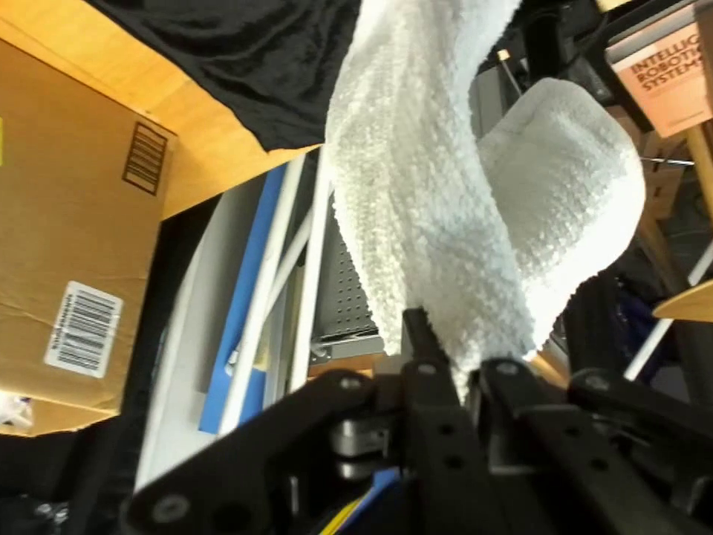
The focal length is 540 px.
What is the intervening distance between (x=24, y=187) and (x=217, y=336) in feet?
3.19

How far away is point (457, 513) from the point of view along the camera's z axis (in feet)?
0.25

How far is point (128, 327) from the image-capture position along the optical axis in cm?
49.7

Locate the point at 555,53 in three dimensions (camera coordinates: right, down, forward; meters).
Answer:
(0.147, -0.158, 0.409)

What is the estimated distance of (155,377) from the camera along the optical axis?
41.57 inches

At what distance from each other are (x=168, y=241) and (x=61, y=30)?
0.48 m

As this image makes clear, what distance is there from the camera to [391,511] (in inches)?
3.39

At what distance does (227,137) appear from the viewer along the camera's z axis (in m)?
0.61

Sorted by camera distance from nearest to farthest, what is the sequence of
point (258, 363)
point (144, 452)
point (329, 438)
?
point (329, 438), point (144, 452), point (258, 363)

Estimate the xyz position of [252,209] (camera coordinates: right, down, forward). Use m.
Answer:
(-0.307, -0.171, 1.591)

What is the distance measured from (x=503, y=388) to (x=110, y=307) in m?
0.45

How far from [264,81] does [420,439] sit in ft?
1.60

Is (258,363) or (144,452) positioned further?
(258,363)

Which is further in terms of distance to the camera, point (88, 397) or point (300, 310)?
point (300, 310)

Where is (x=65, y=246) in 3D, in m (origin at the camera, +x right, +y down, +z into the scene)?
(-0.259, -0.019, 0.476)

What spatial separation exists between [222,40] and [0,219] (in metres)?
0.24

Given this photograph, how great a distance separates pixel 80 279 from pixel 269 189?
1029 millimetres

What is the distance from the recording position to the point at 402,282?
16.2 centimetres

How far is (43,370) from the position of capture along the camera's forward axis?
1.418 ft

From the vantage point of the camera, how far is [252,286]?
1.42m

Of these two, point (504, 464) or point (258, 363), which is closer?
point (504, 464)

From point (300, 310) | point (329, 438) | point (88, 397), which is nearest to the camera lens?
point (329, 438)

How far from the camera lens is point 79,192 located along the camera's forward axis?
501 mm
